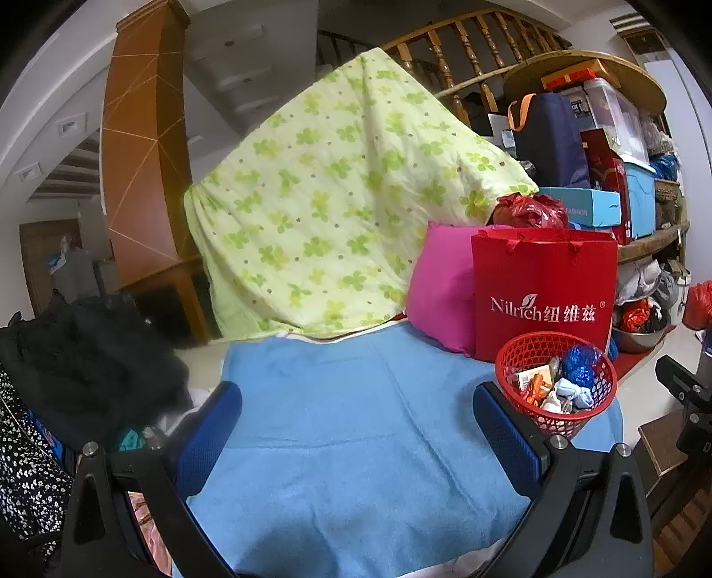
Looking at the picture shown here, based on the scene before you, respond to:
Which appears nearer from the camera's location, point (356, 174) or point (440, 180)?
point (440, 180)

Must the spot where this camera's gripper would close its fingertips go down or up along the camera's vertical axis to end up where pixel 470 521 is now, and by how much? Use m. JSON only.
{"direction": "down", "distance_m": 0.280}

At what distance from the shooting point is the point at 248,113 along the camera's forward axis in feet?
10.084

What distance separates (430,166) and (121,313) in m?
1.324

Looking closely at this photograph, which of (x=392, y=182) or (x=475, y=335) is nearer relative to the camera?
(x=475, y=335)

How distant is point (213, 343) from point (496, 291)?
1.036 meters

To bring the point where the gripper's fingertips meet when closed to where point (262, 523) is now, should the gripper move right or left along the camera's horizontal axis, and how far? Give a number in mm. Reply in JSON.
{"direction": "left", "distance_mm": 155}

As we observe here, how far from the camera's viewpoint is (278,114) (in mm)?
1068

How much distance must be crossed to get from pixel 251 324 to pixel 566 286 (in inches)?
47.59

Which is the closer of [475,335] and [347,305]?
[475,335]

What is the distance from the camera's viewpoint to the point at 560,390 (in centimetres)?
33.8

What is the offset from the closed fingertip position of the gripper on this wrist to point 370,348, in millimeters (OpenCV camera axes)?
(48, 108, 752)

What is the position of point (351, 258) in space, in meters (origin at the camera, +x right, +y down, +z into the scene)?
(-0.018, -0.206, 1.216)

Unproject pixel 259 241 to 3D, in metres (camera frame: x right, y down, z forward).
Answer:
(-0.429, -0.285, 1.147)

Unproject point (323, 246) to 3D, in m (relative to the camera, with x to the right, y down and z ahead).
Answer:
(-0.142, -0.265, 1.207)

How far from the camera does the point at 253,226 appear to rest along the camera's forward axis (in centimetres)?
113.5

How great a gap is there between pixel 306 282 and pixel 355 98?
3.141 ft

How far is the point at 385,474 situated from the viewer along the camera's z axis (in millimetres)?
407

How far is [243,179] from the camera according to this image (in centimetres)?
111.2

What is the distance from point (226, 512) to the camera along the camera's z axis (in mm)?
350

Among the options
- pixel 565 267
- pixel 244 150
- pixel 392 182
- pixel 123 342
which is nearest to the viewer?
pixel 565 267

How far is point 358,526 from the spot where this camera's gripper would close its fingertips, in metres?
0.352

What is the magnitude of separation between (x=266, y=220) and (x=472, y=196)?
34.03 inches

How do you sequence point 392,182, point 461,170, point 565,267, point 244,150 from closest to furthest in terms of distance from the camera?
1. point 565,267
2. point 461,170
3. point 392,182
4. point 244,150

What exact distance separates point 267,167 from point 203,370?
0.922m

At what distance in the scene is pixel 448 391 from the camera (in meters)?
0.579

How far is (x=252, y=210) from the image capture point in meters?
1.133
